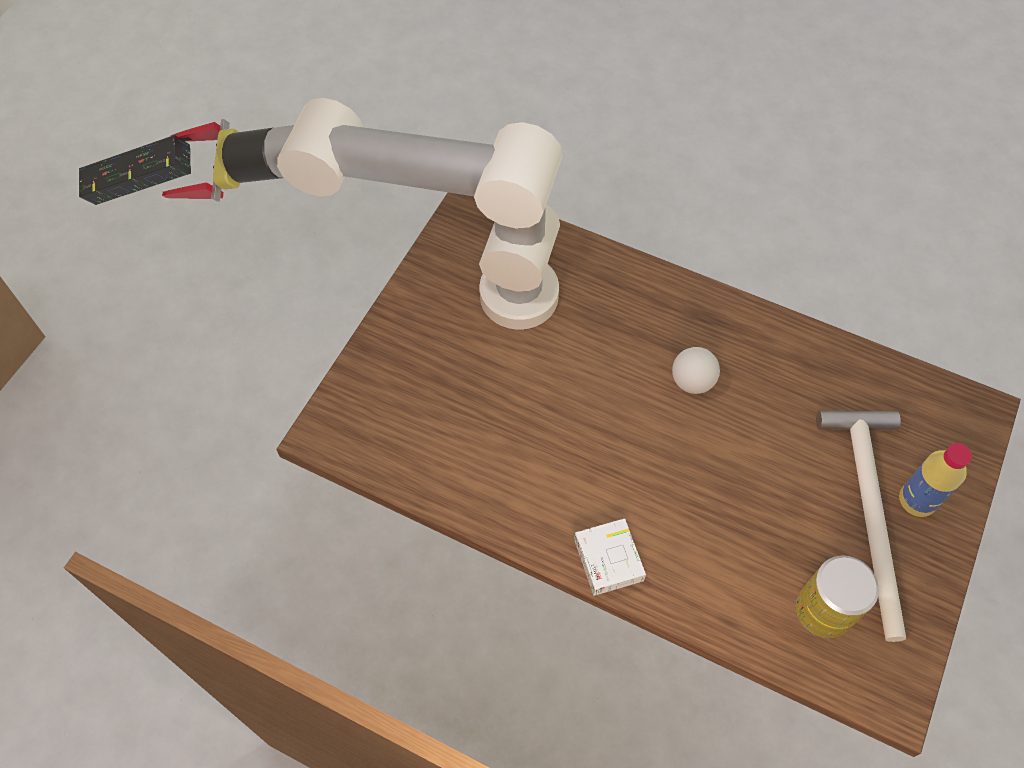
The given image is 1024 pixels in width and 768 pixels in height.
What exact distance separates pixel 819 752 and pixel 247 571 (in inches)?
48.03

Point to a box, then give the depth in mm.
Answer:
[135,170], 1514 mm

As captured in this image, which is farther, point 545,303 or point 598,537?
point 545,303

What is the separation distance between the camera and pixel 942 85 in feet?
9.403

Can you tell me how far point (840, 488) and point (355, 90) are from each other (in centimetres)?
194.8

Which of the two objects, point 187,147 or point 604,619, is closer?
point 187,147

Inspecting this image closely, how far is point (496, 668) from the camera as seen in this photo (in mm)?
2073

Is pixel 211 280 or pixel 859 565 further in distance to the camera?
pixel 211 280

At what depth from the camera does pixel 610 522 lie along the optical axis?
134.8 cm

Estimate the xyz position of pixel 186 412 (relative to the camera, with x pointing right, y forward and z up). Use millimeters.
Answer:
(-751, 2354, -66)

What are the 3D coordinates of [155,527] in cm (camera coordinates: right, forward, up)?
(-77.4, 221.7, -31.2)

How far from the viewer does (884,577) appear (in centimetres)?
131.6

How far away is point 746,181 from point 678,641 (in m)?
1.682

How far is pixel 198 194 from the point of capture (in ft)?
4.852

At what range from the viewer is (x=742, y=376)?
4.882ft

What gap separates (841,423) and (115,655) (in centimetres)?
151.3

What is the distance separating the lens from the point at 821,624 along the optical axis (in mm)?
1264

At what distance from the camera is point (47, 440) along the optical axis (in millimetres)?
2317

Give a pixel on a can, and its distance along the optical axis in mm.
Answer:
(837, 596), 1216 mm
